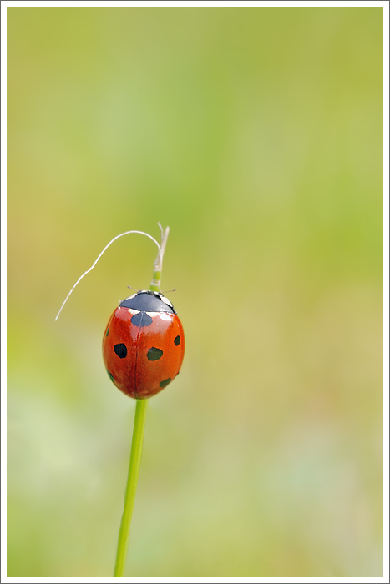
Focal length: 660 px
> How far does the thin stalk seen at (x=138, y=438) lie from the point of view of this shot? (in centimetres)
Roughly 4.1 cm.
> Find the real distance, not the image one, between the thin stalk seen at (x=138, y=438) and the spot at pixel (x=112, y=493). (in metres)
Roughly 0.023 m.
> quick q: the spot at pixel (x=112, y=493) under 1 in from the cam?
No.
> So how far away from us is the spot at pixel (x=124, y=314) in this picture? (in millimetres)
Roughly 53 mm.
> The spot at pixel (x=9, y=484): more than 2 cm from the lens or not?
Yes.
